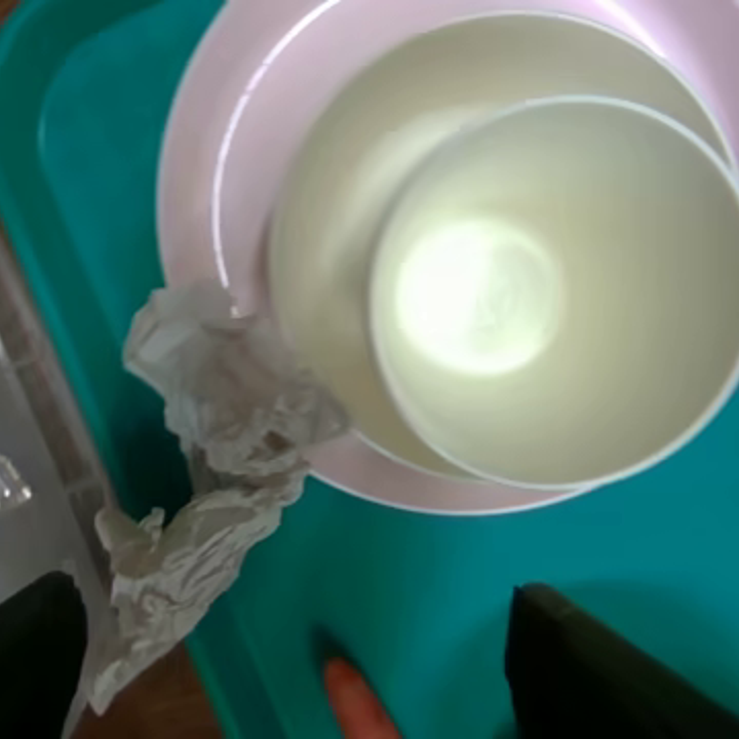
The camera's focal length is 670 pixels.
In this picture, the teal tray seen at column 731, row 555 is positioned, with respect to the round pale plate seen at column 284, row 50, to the right.
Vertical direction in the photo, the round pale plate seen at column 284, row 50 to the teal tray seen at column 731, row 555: down.
